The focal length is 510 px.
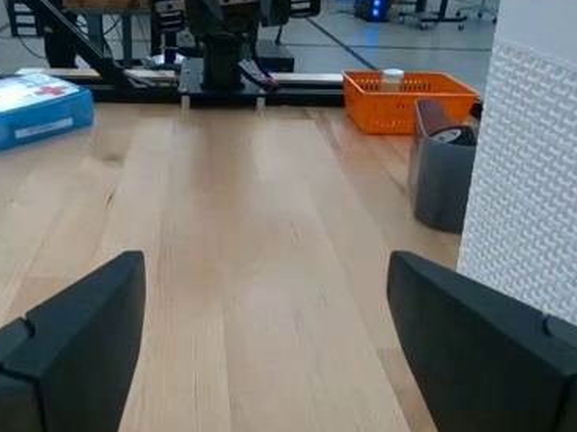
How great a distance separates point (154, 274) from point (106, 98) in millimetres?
419

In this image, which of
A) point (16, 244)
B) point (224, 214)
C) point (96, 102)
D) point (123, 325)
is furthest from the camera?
point (96, 102)

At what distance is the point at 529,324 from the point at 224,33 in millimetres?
556

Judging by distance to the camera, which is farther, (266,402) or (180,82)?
(180,82)

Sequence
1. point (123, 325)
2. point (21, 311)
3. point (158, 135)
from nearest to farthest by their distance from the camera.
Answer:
point (123, 325) < point (21, 311) < point (158, 135)

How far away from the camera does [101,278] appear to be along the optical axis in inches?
3.42

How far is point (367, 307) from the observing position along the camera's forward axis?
366 mm

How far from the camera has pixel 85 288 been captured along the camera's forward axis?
0.271 ft

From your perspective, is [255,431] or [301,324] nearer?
[255,431]

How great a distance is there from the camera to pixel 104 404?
7.9 cm

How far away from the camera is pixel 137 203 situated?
460 mm

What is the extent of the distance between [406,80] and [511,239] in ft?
1.726

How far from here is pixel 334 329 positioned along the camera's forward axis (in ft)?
1.124

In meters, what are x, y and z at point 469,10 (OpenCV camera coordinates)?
(2.075, -2.389, 6.046)

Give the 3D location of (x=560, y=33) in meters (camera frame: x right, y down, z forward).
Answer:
(0.089, -0.060, 0.176)

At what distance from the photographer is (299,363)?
1.026 ft

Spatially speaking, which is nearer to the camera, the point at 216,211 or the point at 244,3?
the point at 216,211

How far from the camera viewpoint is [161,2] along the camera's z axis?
641 mm

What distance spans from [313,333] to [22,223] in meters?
0.259

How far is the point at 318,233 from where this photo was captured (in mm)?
445

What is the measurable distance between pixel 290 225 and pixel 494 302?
36.6 cm

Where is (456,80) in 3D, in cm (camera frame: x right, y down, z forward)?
(22.5, -18.4, 71.1)
